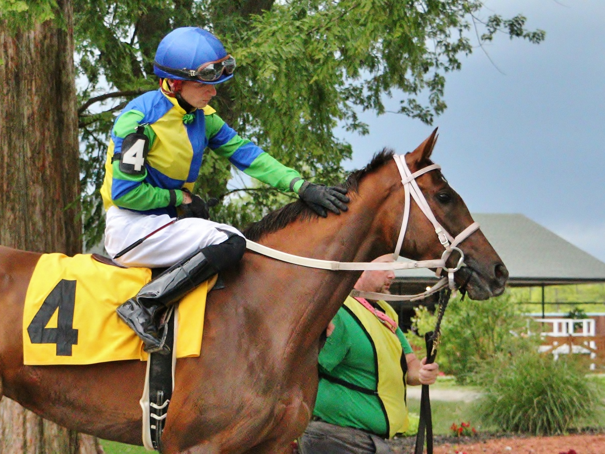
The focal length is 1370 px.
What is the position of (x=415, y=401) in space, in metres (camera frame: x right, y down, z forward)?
(1.98, 3.06, 24.02)

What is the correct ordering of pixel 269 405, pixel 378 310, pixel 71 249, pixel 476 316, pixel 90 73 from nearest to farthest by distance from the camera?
pixel 269 405
pixel 378 310
pixel 71 249
pixel 90 73
pixel 476 316

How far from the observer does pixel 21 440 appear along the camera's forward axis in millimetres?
11360

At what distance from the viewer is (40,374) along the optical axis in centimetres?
634

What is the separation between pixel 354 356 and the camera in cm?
788

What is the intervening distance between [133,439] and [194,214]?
1176 mm

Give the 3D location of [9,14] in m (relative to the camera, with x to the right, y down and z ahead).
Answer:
(-1.86, -1.36, 8.75)

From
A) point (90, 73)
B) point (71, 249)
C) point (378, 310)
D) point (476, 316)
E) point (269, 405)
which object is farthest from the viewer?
point (476, 316)

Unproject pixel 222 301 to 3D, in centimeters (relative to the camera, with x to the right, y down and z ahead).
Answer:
(-37, 35, 639)

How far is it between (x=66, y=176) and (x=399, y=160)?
607 cm

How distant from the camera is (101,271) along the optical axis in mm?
6464

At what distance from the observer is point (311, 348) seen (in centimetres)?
660

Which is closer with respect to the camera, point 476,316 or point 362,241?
point 362,241

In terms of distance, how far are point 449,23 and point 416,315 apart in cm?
1627

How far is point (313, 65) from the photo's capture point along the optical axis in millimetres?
13375

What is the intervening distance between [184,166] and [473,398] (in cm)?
1291

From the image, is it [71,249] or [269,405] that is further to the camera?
[71,249]

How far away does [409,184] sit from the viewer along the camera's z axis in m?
6.59

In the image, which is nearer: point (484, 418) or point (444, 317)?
point (484, 418)

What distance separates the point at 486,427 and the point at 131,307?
12.5 metres

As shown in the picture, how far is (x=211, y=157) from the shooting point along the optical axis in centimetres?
1426

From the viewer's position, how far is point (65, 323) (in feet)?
20.6

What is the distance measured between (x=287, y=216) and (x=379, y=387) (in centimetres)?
158
